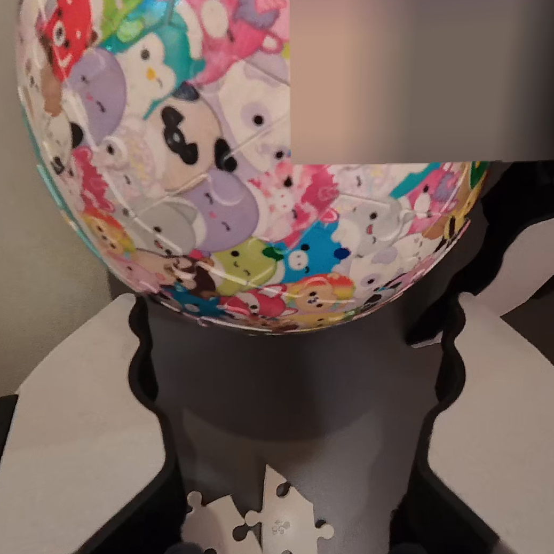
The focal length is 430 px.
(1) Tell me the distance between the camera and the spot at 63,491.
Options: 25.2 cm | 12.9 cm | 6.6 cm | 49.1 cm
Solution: 6.6 cm
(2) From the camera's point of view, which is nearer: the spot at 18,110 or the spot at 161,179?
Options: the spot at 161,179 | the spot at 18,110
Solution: the spot at 161,179
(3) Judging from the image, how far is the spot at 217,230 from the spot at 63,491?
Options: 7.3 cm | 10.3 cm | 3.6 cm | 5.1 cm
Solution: 5.1 cm
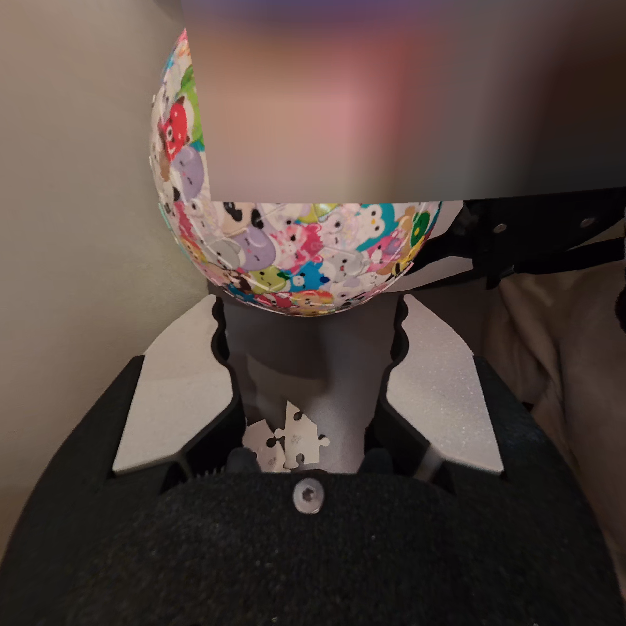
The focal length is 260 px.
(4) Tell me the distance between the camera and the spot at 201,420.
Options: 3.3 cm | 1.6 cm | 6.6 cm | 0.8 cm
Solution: 6.6 cm
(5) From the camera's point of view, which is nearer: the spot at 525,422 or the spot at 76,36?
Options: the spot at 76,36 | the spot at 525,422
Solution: the spot at 525,422
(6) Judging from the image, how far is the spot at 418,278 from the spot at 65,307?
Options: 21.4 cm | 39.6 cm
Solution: 21.4 cm
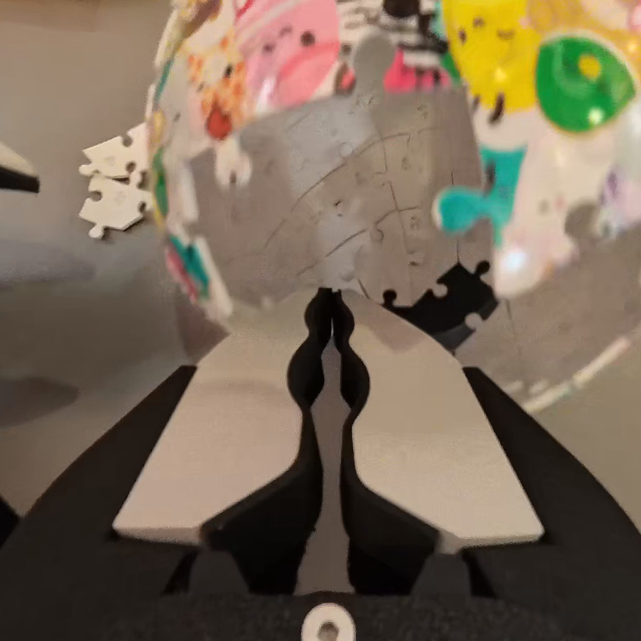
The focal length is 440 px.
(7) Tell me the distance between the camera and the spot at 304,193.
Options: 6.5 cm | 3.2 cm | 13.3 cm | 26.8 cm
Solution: 6.5 cm
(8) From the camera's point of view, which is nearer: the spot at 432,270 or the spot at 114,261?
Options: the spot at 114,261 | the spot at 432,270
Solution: the spot at 432,270
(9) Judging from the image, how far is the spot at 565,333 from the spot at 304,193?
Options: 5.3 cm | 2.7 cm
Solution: 5.3 cm
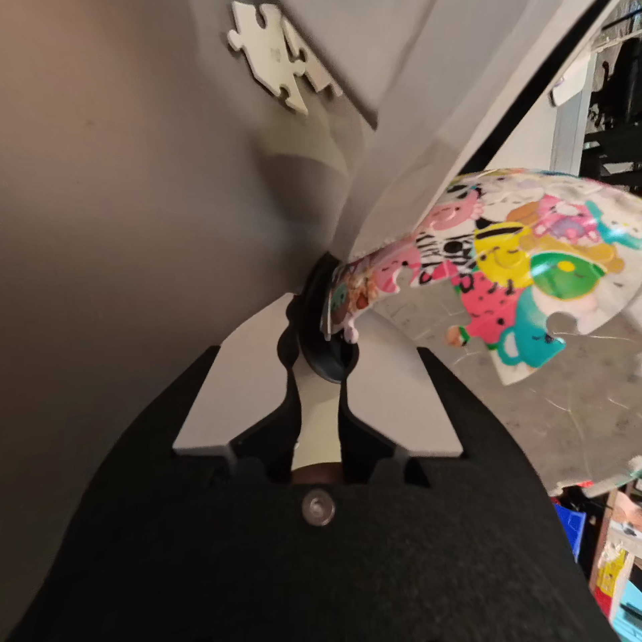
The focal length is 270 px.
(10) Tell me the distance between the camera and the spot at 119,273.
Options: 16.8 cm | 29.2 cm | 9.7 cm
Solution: 9.7 cm
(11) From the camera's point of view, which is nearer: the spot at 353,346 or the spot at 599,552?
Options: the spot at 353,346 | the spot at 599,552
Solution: the spot at 353,346
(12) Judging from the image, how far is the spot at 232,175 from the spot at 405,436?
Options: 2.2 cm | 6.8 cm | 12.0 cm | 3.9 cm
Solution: 12.0 cm
